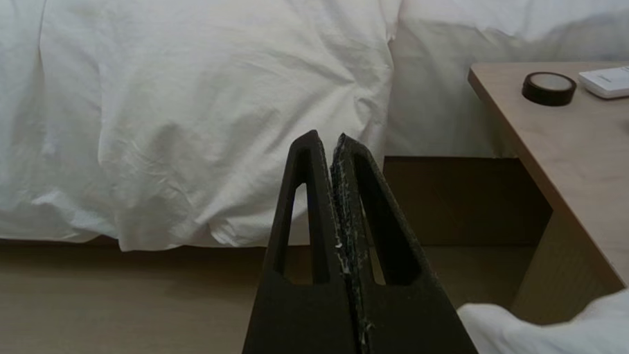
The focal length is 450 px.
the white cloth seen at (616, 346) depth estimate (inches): 9.3
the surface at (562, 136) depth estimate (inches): 18.2
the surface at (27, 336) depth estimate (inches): 32.2
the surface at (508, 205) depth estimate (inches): 37.6
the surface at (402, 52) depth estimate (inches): 25.0
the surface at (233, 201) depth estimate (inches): 22.9
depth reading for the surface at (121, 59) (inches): 22.0
